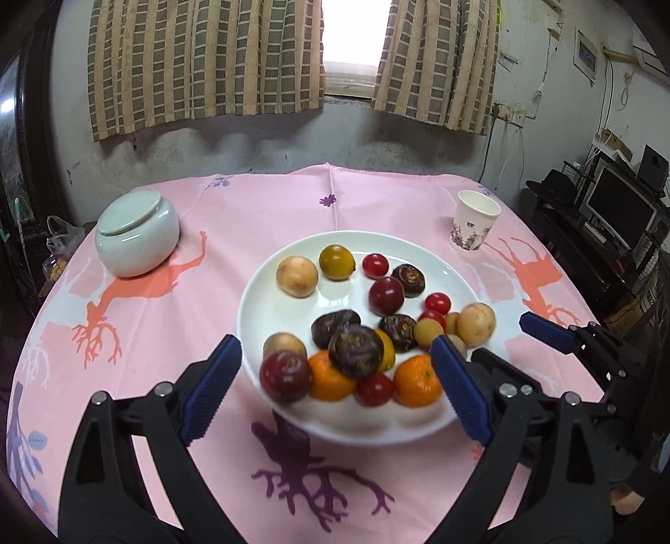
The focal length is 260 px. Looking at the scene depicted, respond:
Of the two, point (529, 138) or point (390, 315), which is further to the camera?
point (529, 138)

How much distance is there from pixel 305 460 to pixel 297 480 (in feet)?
0.066

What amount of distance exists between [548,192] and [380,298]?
3.858 ft

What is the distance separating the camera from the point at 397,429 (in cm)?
16.9

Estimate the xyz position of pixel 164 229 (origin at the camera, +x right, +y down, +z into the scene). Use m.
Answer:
(-0.227, -0.049, 0.286)

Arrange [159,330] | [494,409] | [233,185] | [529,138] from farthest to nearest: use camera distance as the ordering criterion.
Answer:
[529,138] > [233,185] > [159,330] > [494,409]

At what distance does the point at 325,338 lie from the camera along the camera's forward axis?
8.70 inches

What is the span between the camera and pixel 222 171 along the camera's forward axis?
34.55 inches

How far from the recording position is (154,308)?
0.805ft

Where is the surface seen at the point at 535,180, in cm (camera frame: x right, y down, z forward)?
(106.8, -45.6, 100.5)

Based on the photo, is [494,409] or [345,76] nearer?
[494,409]

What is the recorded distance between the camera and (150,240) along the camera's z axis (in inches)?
10.53

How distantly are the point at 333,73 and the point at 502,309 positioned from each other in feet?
2.876

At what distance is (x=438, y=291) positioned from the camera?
295 millimetres

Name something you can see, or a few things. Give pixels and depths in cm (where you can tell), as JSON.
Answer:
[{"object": "lidded white jar", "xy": [136, 232], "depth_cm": 25.0}, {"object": "monitor", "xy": [619, 209]}, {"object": "white plate", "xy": [259, 301], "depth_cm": 25.4}, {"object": "printed paper cup", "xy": [475, 226], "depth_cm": 32.9}]

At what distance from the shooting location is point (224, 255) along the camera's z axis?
1.024ft

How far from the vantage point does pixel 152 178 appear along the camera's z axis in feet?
2.677

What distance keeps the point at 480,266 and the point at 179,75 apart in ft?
3.347
